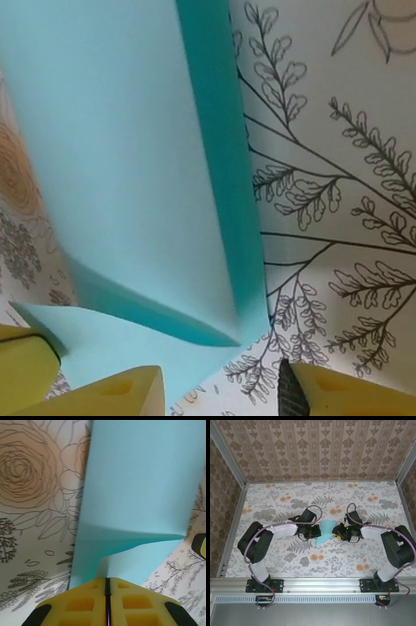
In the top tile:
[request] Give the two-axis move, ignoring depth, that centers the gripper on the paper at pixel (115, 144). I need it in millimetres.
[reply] 26 millimetres to the left, 41 millimetres up
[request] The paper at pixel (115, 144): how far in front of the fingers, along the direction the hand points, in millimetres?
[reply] ~37 millimetres
